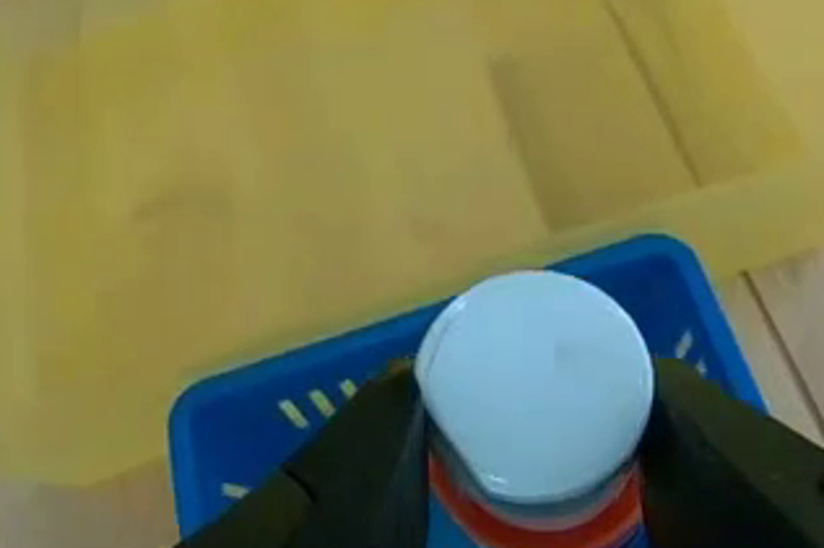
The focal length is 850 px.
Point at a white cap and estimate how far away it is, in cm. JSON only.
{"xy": [531, 367], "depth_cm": 9.7}
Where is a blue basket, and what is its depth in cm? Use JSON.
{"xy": [248, 411], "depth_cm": 18.1}
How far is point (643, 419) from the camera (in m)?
0.095
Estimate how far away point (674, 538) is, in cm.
9.5
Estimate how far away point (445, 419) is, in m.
0.095
